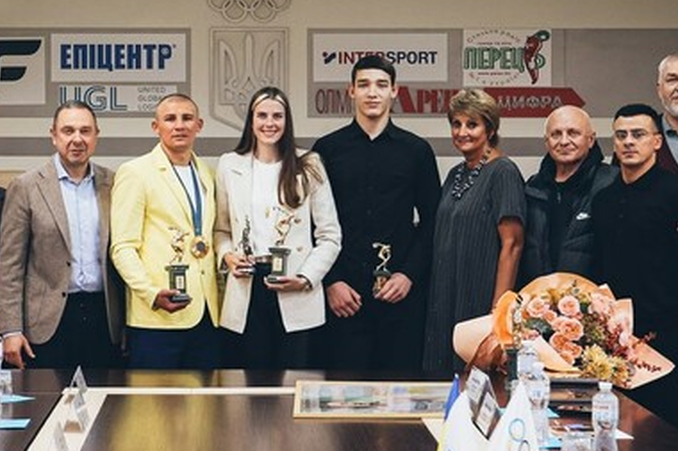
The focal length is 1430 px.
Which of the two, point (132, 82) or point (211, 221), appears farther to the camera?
point (132, 82)

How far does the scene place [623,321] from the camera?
4284 millimetres

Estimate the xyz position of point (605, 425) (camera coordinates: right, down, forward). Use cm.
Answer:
(61, 46, 333)

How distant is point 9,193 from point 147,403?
1786 mm

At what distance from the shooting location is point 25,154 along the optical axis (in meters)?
9.35

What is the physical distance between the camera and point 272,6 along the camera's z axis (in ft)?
31.1

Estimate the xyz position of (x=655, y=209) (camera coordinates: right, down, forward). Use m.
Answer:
(1.17, -0.06, 5.34)

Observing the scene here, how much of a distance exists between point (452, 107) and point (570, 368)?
1.93 meters

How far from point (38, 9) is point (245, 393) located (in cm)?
551

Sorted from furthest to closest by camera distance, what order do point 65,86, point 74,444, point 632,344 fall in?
point 65,86 > point 632,344 > point 74,444

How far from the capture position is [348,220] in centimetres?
622

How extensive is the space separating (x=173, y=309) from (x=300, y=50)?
165 inches

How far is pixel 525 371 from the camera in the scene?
391cm

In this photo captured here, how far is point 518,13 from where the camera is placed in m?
9.60

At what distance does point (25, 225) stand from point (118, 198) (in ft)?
1.30

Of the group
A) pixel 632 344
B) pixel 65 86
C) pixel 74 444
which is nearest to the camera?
pixel 74 444

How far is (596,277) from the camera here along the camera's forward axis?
554cm

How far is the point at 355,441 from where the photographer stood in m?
3.74

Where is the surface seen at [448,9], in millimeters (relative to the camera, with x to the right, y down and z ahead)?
(729, -1439, 9559)

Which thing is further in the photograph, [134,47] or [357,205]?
[134,47]

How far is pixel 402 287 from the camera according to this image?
612cm

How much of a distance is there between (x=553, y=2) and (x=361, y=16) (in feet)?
4.25
